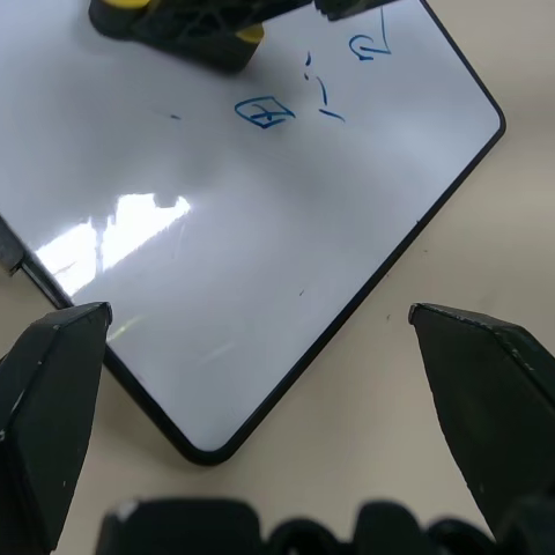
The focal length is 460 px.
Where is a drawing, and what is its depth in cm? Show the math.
Location: (273, 112)
Edges: (260, 97), (269, 126)
Apparent size = √((269 - 260)² + (126 - 97)²) = 30 px
Actual size ≈ 1.4 cm
Distance = focal length · actual size / apparent size = 460 · 1.4 / 30 = 21.5 cm
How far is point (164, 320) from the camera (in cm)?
16.2
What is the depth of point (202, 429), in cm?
15.8
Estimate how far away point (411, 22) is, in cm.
26.4
